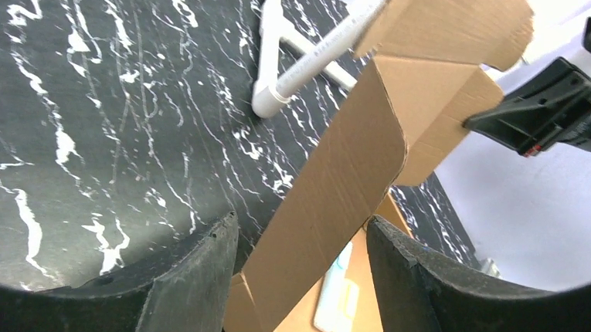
I need the approach-axis distance from the fingertips to the pale blue highlighter. Answer in cm. Use a full sentence.
Projected onto the approach axis, the distance from the fingertips to the pale blue highlighter comes to 6.2 centimeters.
For alignment with the pale blue highlighter, would you move the gripper left or right? Use a full sentence.
Aligning the TCP with the pale blue highlighter requires a shift to the right.
